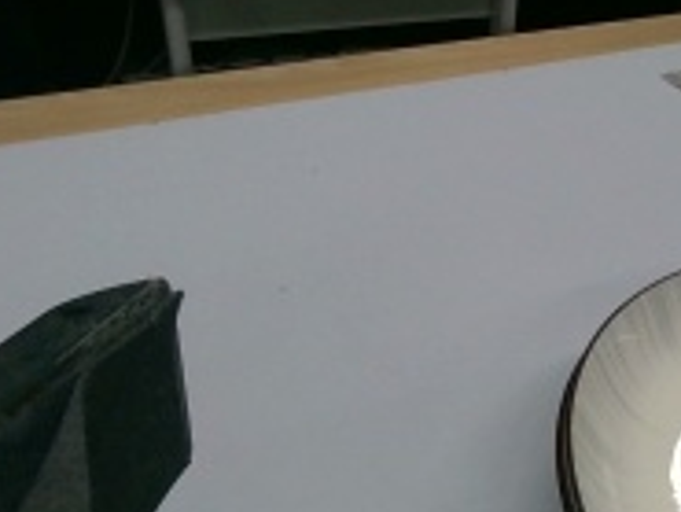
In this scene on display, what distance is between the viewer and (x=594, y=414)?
20.1 centimetres

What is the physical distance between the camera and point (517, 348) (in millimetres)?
274

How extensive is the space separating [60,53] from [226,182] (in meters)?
1.39

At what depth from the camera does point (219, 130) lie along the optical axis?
1.368ft

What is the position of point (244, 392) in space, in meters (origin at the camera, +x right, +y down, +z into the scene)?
(-0.029, 0.043, 0.264)

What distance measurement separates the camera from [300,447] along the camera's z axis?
244mm

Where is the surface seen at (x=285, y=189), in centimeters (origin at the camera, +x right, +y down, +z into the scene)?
(-2.3, -2.9, 36.8)

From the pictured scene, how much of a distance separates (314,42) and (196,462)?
5.342 ft

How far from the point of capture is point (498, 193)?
0.36 metres

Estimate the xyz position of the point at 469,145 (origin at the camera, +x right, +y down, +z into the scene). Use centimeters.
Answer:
(6.5, -5.5, 39.6)

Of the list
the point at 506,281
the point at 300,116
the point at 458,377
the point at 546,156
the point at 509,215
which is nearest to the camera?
the point at 458,377

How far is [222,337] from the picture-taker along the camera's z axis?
11.29 inches

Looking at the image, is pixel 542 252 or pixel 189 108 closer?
pixel 542 252

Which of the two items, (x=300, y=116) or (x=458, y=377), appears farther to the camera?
(x=300, y=116)

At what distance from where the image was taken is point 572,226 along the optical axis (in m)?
0.33

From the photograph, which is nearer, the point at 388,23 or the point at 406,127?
the point at 406,127

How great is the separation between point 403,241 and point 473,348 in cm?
7.0

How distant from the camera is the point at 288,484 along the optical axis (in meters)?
0.23

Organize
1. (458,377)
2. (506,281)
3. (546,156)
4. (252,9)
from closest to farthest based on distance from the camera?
(458,377) → (506,281) → (546,156) → (252,9)

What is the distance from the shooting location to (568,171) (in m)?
0.37

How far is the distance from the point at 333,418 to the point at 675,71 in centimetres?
34.3

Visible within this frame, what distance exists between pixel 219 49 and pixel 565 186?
1.47 meters

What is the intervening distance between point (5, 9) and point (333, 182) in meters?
1.34
